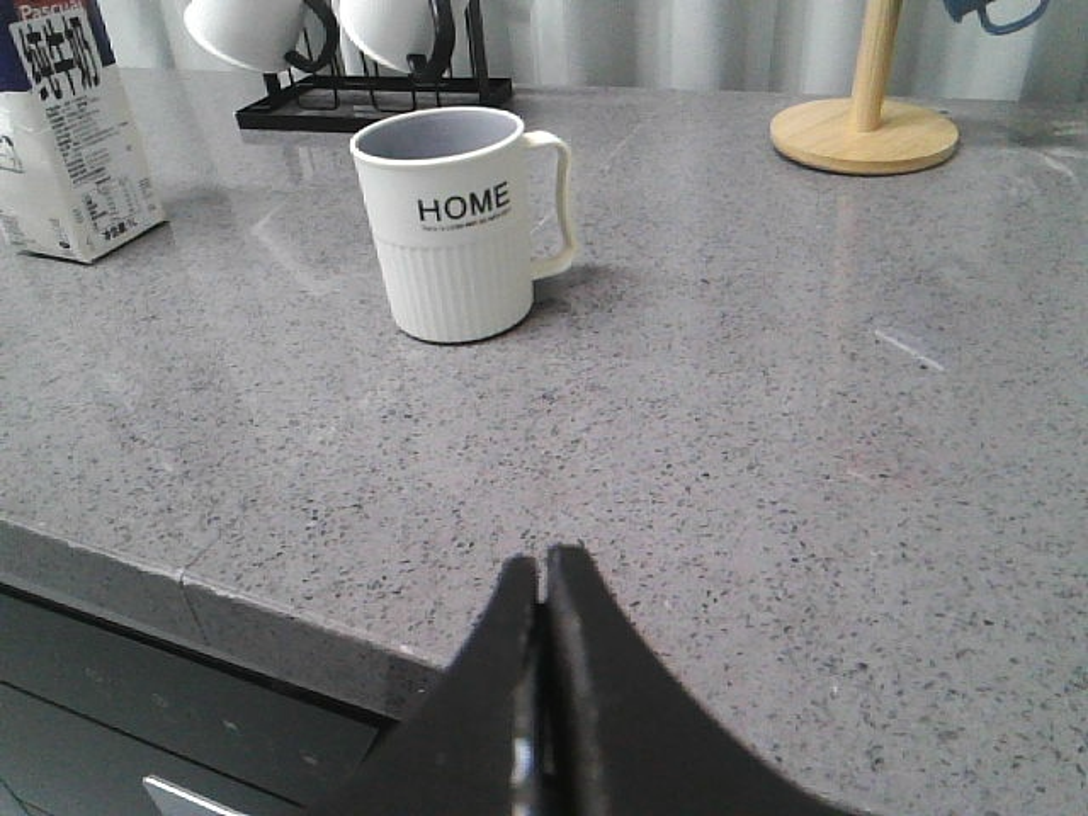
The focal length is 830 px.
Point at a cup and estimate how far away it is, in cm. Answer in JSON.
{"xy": [444, 170], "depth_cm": 36.6}
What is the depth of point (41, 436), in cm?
38.7
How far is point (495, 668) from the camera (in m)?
0.083
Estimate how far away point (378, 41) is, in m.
0.650
